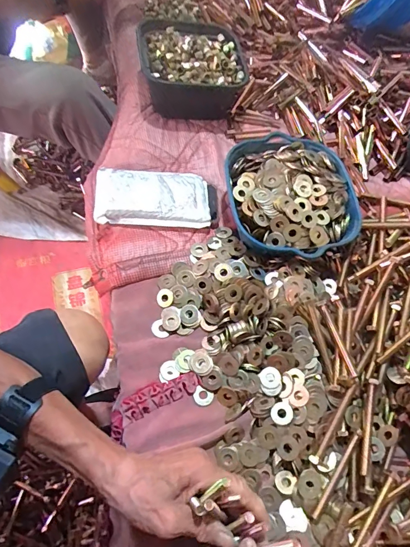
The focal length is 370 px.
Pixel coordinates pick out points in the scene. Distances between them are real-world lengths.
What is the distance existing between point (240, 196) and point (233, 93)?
8.39 inches

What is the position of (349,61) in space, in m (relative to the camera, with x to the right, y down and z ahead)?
(0.274, -0.404, 0.703)

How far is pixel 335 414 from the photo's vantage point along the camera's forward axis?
0.424m

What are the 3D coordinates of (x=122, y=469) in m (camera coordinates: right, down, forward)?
(-0.078, 0.184, 0.346)

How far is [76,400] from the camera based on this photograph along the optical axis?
417mm

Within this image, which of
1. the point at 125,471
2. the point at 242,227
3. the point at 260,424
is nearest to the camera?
the point at 125,471

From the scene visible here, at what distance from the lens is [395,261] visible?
18.63 inches

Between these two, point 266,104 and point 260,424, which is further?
point 266,104

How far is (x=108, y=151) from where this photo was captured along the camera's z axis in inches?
24.62

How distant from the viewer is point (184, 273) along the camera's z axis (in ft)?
1.689

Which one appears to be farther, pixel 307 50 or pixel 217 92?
pixel 307 50

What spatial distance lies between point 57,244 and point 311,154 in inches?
28.18

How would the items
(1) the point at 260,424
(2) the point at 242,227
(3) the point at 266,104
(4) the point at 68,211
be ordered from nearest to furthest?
1. (1) the point at 260,424
2. (2) the point at 242,227
3. (3) the point at 266,104
4. (4) the point at 68,211

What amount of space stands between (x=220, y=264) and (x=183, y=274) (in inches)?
2.19

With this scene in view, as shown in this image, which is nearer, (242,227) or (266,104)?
(242,227)

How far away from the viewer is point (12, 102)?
68.0cm

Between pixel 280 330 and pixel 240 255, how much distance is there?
0.117 m

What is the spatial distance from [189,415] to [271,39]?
0.683m

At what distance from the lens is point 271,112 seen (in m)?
0.671

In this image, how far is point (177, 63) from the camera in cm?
59.6

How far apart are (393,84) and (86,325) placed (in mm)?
645

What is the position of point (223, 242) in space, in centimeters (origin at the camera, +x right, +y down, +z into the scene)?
(2.7, -4.5, 53.7)

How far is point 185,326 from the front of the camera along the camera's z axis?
1.596 ft
